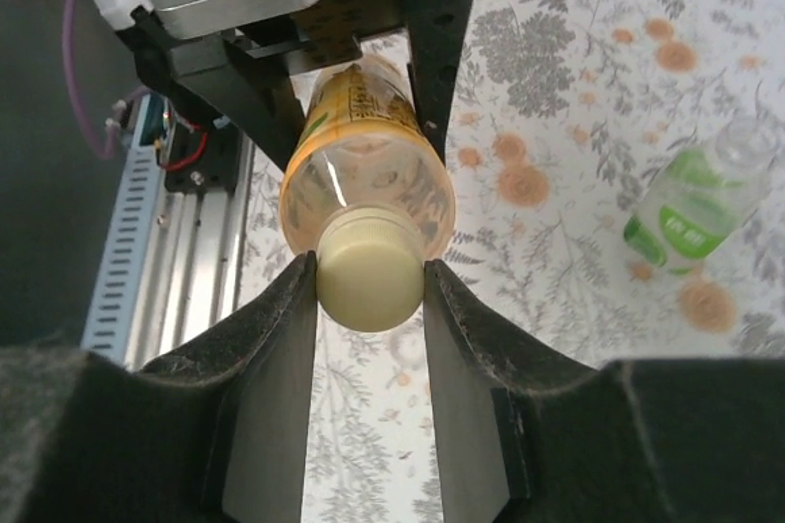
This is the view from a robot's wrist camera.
Robot, how far are your fingertips from the pale round bottle cap @ (370, 246)? Report lengths in centimetres. No need to be exact.
That's about 1 cm.
